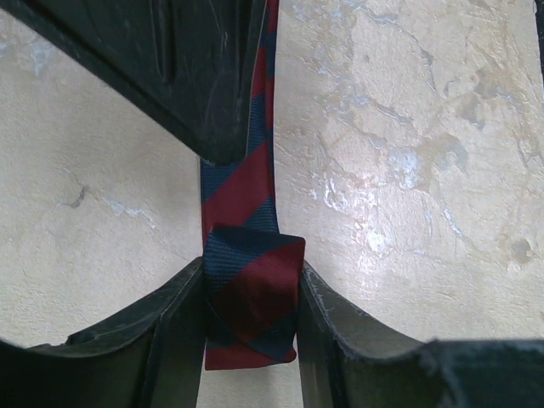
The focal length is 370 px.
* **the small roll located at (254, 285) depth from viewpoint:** 12.2 centimetres
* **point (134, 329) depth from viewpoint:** 7.8 centimetres
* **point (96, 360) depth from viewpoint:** 5.0 centimetres
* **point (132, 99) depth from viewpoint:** 9.9 centimetres
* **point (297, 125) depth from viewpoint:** 19.9 centimetres
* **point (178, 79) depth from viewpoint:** 10.0 centimetres
